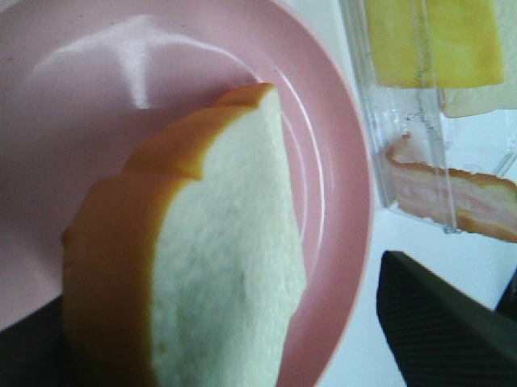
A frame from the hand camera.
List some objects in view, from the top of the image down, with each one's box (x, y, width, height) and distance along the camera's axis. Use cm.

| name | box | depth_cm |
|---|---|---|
| pink plate | [0, 0, 372, 387] | 14.0 |
| yellow cheese slice | [365, 0, 139, 88] | 22.0 |
| clear plastic container | [341, 0, 176, 238] | 25.0 |
| bacon slice | [385, 135, 132, 108] | 23.1 |

